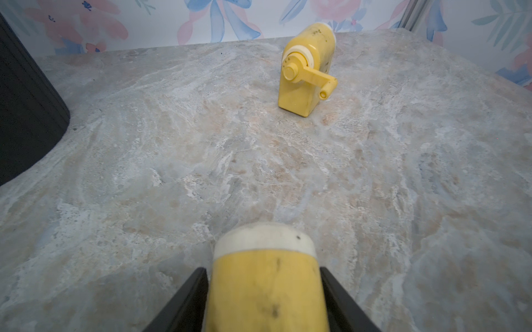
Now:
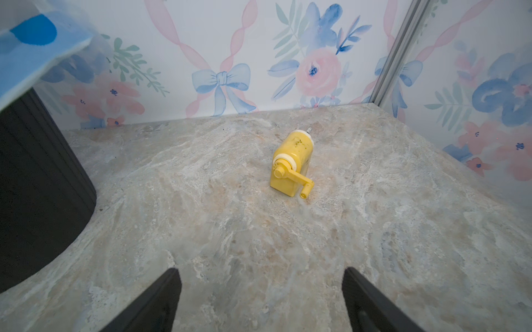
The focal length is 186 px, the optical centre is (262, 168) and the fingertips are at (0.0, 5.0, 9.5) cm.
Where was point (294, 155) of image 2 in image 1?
[312, 47]
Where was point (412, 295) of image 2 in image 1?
[462, 218]
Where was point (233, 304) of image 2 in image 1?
[233, 223]
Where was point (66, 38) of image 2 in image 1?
out of view
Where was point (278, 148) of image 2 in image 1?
[291, 41]
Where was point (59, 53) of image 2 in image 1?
out of view
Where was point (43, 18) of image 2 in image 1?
out of view
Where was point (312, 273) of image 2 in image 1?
[332, 193]
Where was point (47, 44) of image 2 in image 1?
out of view
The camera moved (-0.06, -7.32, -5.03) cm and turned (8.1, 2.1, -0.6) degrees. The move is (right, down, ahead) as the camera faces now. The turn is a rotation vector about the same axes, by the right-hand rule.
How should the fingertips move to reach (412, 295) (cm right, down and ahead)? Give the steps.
Same point in image 1: (462, 218)
Lens distortion: small, but non-square pixels can throw off triangulation
Depth ≈ 22.4 cm
Right of the camera ≈ 18.2 cm
Down from the camera ≈ 14.4 cm
Offset = (right, down, depth) - fingertips = (18.2, 14.4, 22.4) - (0.0, 5.0, 9.5) = (18.2, 9.4, 12.9) cm
Between the fingers? no
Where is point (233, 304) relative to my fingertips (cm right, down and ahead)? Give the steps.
Same point in image 1: (233, 223)
Lens distortion: small, but non-square pixels can throw off triangulation
Depth ≈ 20.5 cm
Right of the camera ≈ -3.1 cm
Down from the camera ≈ 14.0 cm
Offset = (right, down, depth) - fingertips = (-3.1, 14.0, 20.5) - (0.0, 5.0, 9.5) = (-3.1, 9.0, 11.0) cm
Between the fingers? no
